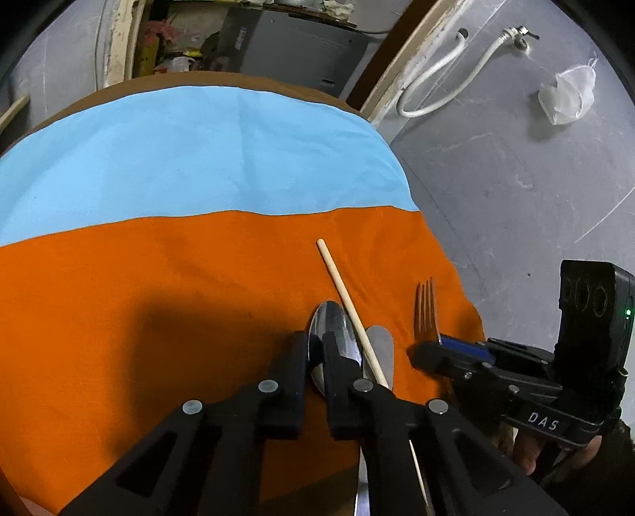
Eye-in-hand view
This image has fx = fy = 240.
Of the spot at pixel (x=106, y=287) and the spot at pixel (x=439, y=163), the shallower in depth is the spot at pixel (x=106, y=287).
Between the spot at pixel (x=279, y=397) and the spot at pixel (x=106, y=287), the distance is 0.092 m.
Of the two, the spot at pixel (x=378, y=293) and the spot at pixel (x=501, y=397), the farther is the spot at pixel (x=378, y=293).
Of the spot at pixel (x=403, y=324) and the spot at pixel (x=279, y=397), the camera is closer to the spot at pixel (x=279, y=397).
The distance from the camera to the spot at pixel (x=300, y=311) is 0.126 m.
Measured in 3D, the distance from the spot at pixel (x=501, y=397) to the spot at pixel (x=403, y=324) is 0.082 m.
